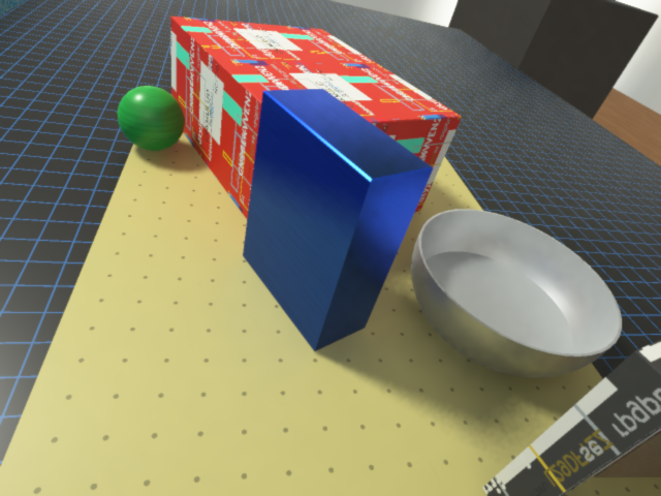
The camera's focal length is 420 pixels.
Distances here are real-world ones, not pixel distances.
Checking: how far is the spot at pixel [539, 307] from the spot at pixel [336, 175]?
228 mm
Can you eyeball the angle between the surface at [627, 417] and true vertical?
0°
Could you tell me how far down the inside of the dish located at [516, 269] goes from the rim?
38 mm
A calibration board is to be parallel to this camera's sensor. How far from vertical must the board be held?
38°
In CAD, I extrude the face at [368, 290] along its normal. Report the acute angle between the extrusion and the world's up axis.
90°
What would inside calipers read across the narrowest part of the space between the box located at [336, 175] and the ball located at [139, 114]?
143 mm
